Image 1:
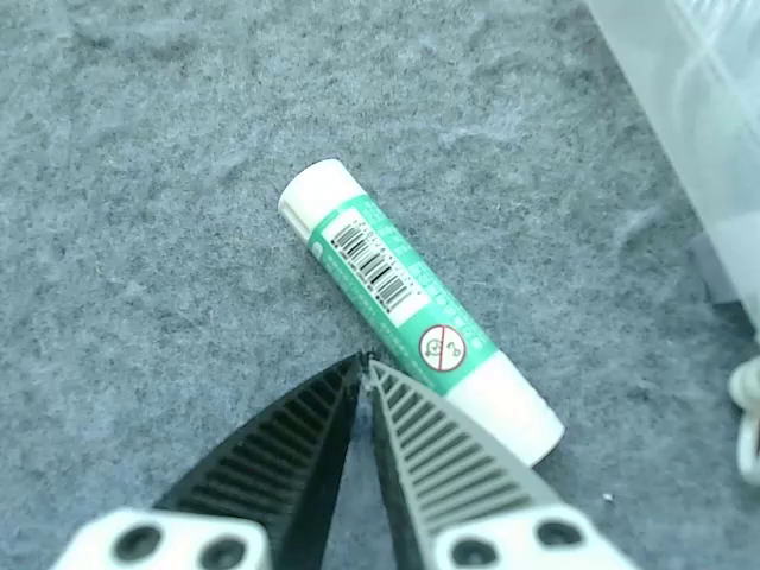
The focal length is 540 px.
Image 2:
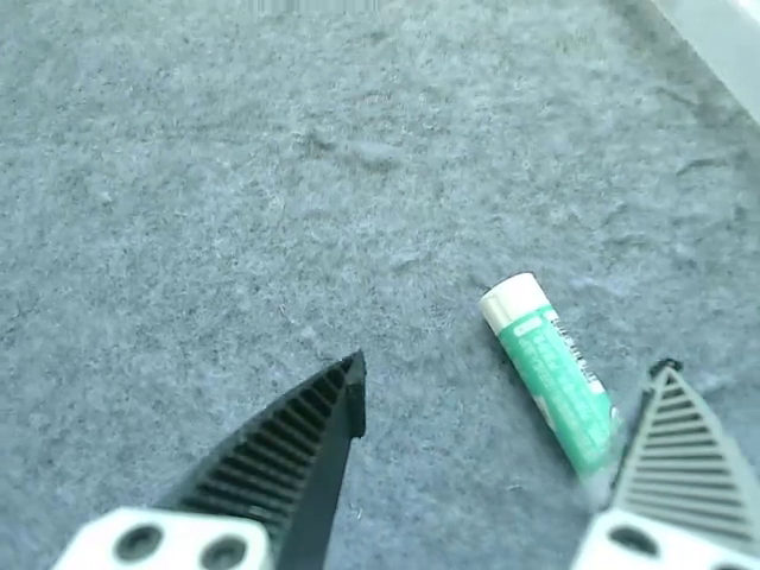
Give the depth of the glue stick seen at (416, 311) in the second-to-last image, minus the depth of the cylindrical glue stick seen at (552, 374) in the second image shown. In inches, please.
-1.6
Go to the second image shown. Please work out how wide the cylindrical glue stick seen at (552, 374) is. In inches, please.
0.7
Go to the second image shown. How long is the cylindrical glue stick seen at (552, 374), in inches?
2.3
